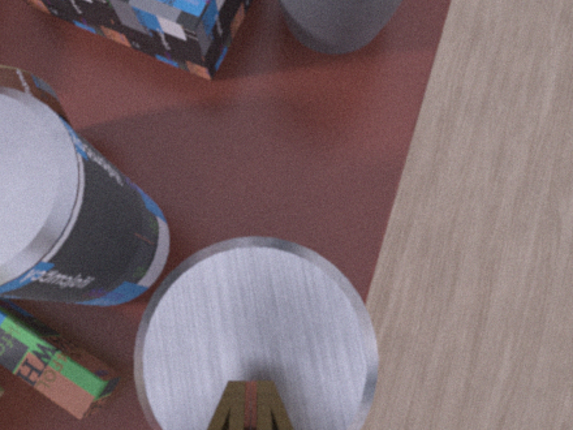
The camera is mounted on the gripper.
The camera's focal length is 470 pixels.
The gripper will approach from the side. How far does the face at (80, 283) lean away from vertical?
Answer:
0°.
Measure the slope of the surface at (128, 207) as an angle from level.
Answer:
90°.
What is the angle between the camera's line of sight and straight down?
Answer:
13°.
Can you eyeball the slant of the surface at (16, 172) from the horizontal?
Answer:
0°.
